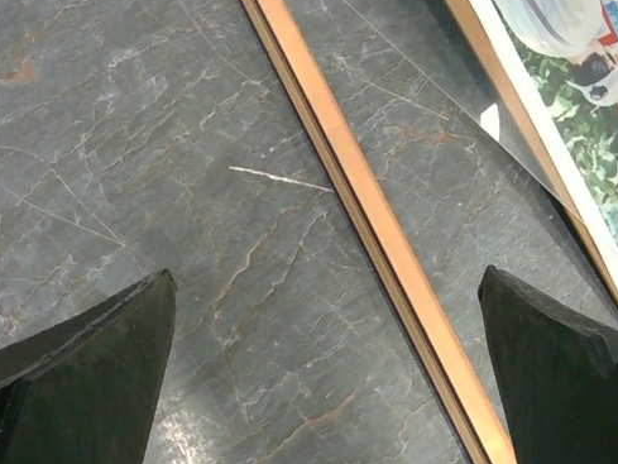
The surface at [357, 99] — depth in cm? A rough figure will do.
35

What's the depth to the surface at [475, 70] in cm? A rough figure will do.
36

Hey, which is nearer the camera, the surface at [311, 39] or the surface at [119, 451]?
surface at [119, 451]

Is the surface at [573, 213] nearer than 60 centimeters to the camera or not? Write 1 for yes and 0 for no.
1

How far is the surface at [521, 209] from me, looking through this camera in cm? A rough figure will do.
35

